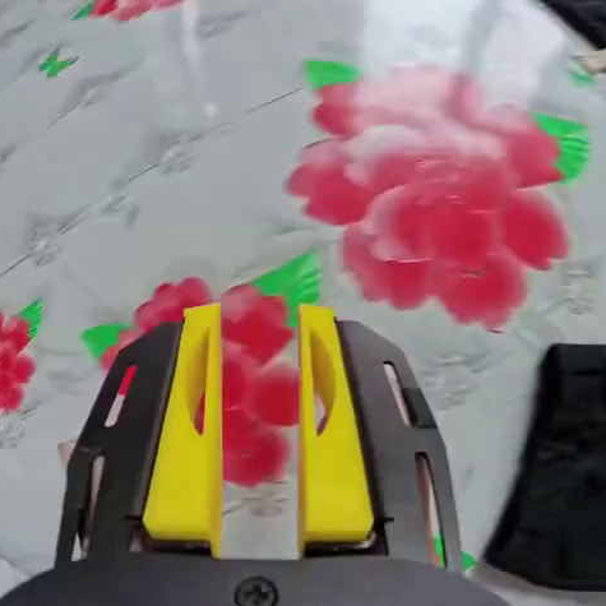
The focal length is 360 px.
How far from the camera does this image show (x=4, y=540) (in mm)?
195

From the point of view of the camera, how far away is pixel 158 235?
25.7 centimetres

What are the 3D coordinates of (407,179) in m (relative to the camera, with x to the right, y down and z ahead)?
(0.081, -0.094, 0.261)

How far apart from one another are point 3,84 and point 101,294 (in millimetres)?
355

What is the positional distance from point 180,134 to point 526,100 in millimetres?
324

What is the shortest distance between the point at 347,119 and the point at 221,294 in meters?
0.17

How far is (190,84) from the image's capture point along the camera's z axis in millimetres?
284

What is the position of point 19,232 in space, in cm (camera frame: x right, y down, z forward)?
(-26.0, -7.0, 26.1)

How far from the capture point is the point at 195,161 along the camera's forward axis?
26.8 centimetres

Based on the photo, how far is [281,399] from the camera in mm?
232

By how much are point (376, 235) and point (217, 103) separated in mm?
178

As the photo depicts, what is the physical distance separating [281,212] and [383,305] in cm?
9.9

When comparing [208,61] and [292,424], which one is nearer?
[292,424]

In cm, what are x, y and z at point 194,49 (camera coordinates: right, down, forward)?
(-9.8, -25.4, 29.4)

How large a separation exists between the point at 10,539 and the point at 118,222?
29.6cm

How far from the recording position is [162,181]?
0.27m

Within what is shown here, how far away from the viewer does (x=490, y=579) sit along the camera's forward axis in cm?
19.8

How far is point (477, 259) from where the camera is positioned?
25.0 cm

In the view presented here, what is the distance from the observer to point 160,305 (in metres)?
0.25
